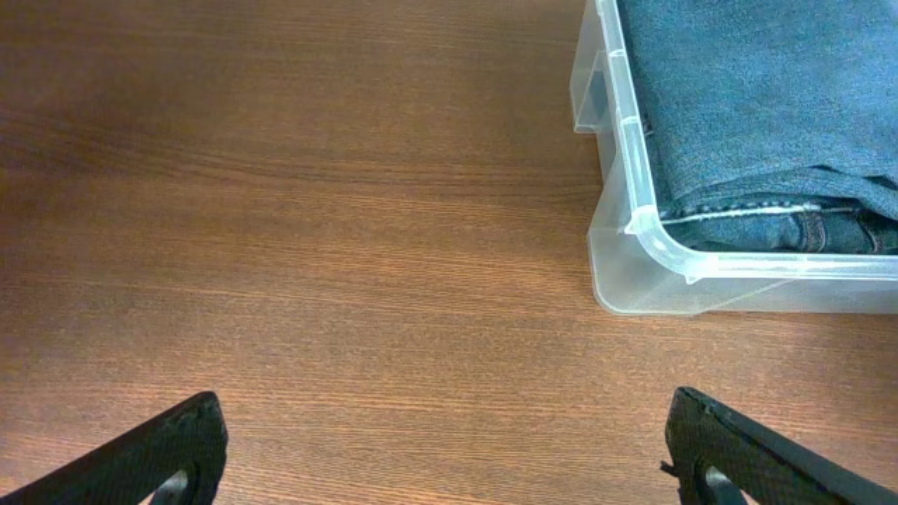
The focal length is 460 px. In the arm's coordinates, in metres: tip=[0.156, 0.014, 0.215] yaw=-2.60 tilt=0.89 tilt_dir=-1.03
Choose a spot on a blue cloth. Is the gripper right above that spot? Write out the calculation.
Blue cloth: pixel (765, 75)
Going straight down, the gripper lands at: (446, 449)
Offset right in the image ≈ 0.190 m
Offset up in the image ≈ 0.208 m
Image right, in the arm's axes = (cos(yaw), sin(yaw)) = (cos(-2.60), sin(-2.60)) = (-0.857, -0.516)
Image up, in the arm's axes = (-sin(yaw), cos(yaw)) = (0.516, -0.857)
Move = offset right × image right + offset up × image up = 0.190 × (-0.857, -0.516) + 0.208 × (0.516, -0.857) = (-0.056, -0.276) m
New position = tip + move = (0.156, 0.014) + (-0.056, -0.276) = (0.100, -0.262) m
Distance to move = √((-0.056)² + (-0.276)²) = 0.282 m
Lined up (within 0.02 m)? 0.282 ≥ 0.02, so no
